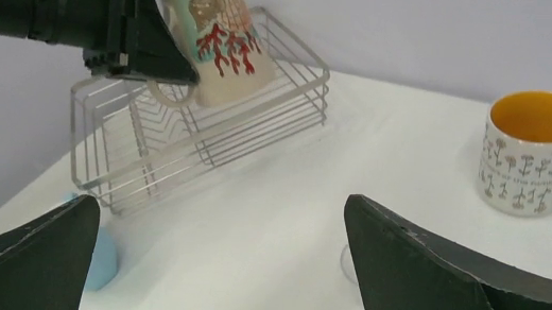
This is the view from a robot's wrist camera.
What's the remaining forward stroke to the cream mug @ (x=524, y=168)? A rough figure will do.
17 cm.
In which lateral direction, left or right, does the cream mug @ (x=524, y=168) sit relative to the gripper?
Right.
